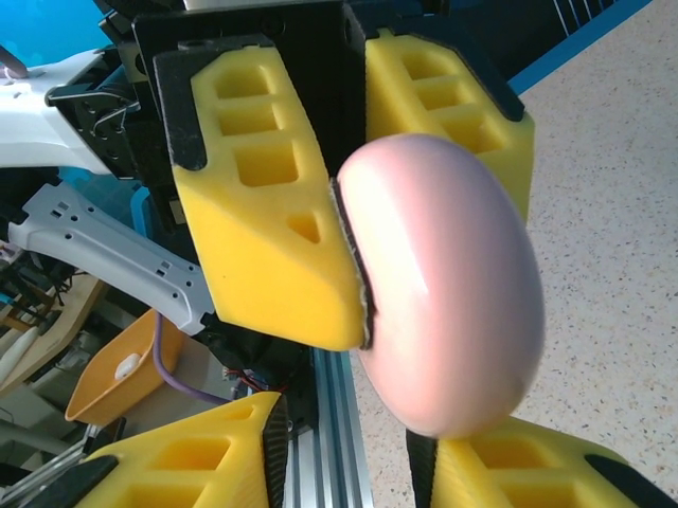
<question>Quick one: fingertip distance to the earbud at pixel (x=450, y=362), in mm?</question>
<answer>About 49 mm from the earbud at pixel (x=450, y=362).</answer>
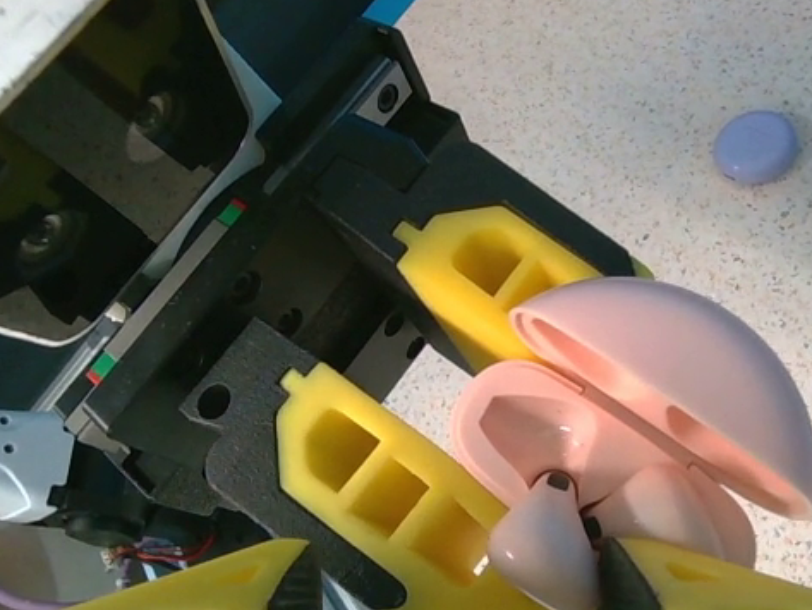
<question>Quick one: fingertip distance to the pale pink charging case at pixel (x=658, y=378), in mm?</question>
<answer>About 38 mm from the pale pink charging case at pixel (x=658, y=378).</answer>
